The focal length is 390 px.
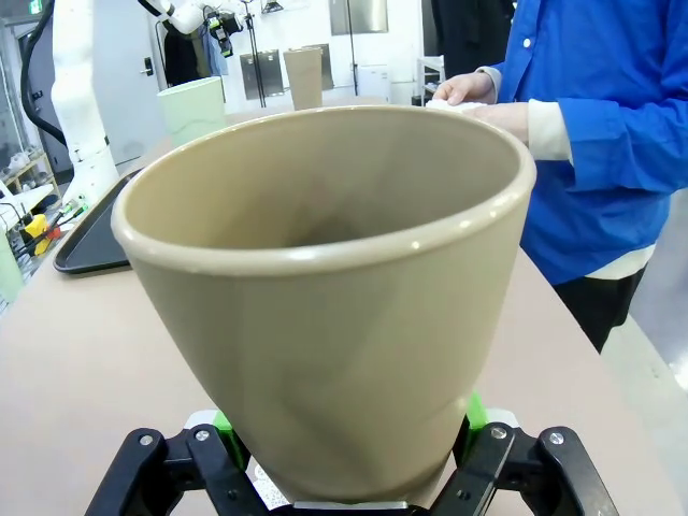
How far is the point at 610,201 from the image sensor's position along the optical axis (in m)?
0.41

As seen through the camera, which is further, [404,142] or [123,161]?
[123,161]

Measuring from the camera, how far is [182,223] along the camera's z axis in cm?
9.4

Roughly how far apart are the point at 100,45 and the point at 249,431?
464.7 cm

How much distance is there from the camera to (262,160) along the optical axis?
11.0cm

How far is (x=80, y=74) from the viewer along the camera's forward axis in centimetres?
67.8

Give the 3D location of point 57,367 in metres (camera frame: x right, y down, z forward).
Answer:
(-0.257, 0.085, 0.272)

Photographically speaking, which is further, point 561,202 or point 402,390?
point 561,202

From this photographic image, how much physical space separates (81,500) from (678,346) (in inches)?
77.90

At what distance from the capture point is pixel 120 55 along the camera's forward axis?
3.19 meters

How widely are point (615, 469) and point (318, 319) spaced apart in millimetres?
231

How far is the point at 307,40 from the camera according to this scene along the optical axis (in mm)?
3541

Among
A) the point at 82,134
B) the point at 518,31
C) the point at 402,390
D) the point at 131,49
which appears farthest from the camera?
the point at 131,49

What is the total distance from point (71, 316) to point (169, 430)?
0.20m

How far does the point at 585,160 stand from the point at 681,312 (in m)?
1.78

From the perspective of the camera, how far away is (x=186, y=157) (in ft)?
0.31

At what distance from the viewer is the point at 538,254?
1.744ft

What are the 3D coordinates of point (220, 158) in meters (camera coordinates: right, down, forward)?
(-0.035, -0.032, 0.102)

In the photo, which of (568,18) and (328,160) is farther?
(568,18)

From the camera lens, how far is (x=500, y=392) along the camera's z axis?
0.758 feet

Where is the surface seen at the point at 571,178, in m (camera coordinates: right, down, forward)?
(0.286, -0.118, 0.433)

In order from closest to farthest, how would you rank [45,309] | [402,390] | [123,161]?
[402,390] → [45,309] → [123,161]

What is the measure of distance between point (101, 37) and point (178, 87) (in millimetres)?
4136
